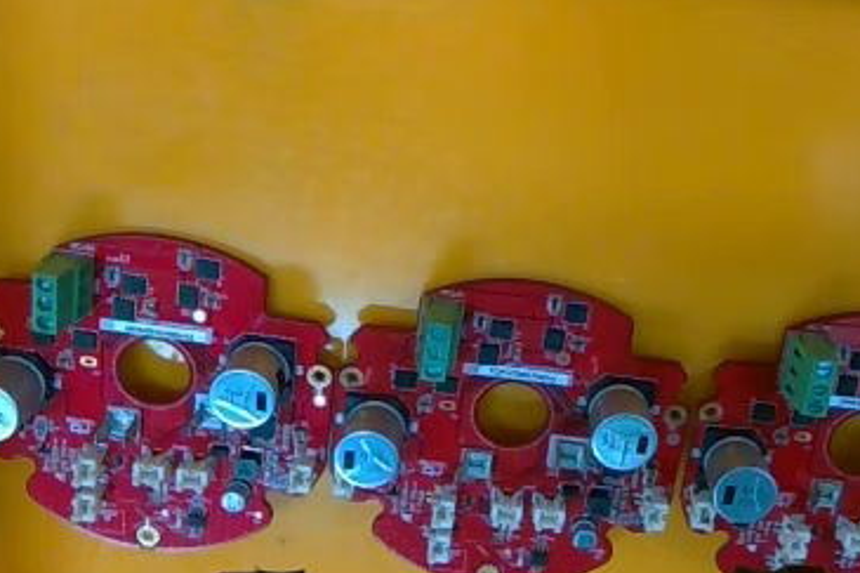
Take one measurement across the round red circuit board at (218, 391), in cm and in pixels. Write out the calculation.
True size: about 7.3 cm
Edge pixels: (48, 391), (328, 391)
Apparent size = 328 - 48 = 280 px
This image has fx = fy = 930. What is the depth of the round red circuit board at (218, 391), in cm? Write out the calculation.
Depth = focal length * true size / apparent size = 930 * 7.3 / 280 = 24.2 cm
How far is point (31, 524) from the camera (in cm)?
27.1
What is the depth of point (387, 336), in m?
0.235
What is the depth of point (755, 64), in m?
0.207
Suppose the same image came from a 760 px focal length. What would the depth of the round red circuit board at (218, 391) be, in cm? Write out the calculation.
Depth = focal length * true size / apparent size = 760 * 7.3 / 280 = 19.8 cm
